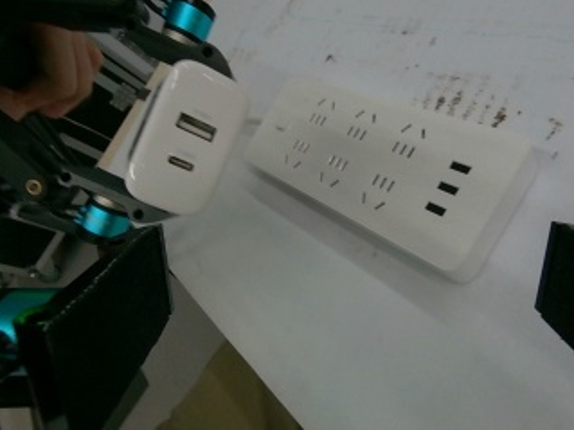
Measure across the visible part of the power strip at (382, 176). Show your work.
True size ≈ 8.4 cm
Endpoints: (356, 222), (420, 111)
Apparent size = √((420 − 356)² + (222 − 111)²) = 128 px
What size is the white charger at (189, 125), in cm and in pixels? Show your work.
True size ≈ 4.5 cm
Endpoints: (155, 205), (213, 71)
Apparent size = √((213 − 155)² + (205 − 71)²) = 146 px
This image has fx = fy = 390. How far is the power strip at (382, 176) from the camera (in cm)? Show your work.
Distance = focal length × true size / apparent size = 390 × 8.4 / 128 = 25.6 cm
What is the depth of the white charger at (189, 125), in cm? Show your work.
Distance = focal length × true size / apparent size = 390 × 4.5 / 146 = 12.0 cm
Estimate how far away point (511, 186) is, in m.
0.208
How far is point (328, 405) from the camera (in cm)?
24.8
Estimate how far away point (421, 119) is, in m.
0.252
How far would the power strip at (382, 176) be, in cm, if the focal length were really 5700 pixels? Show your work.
Distance = focal length × true size / apparent size = 5700 × 8.4 / 128 = 374.1 cm
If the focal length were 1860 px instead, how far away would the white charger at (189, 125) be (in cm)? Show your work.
Distance = focal length × true size / apparent size = 1860 × 4.5 / 146 = 57.3 cm
